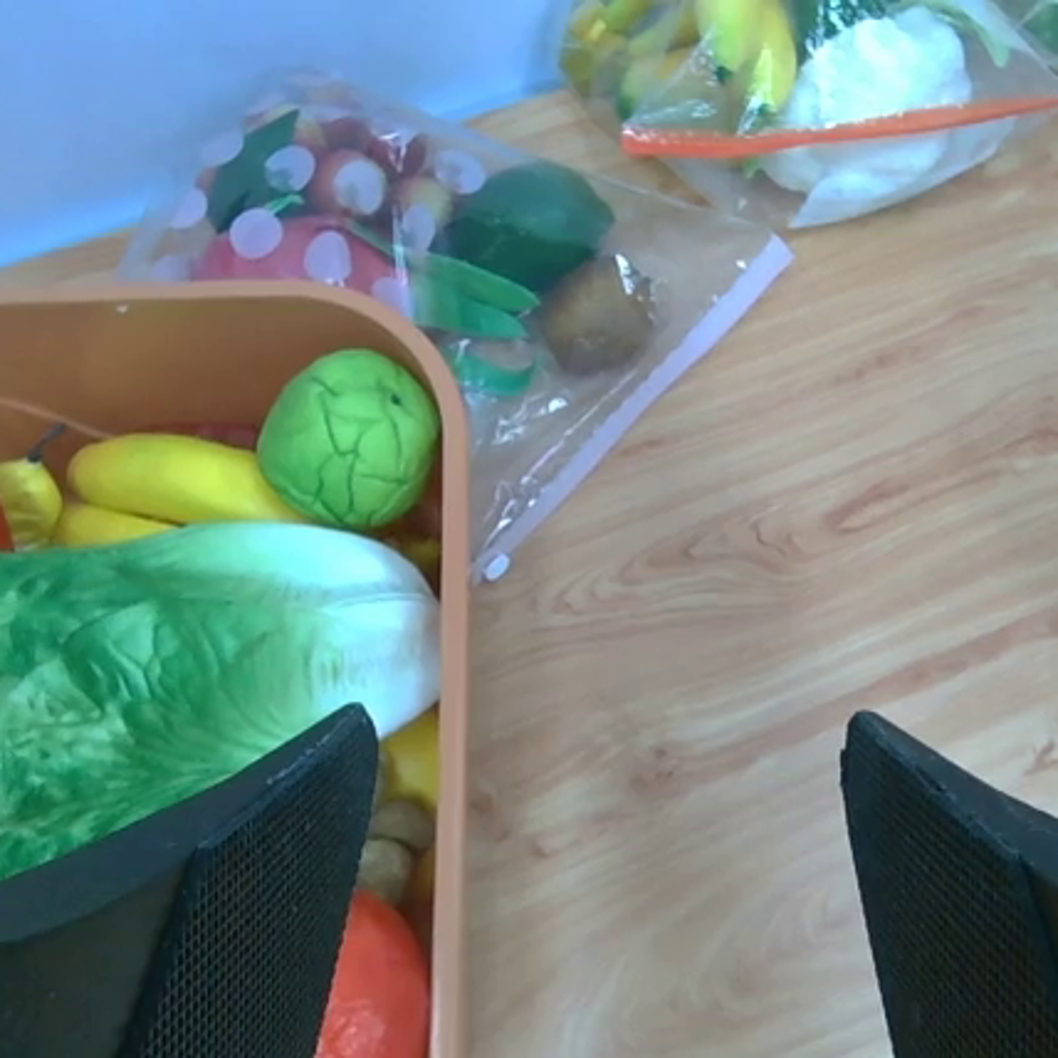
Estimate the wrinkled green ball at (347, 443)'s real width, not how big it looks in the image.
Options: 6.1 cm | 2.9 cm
6.1 cm
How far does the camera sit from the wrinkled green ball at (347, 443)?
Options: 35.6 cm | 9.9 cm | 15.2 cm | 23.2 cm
35.6 cm
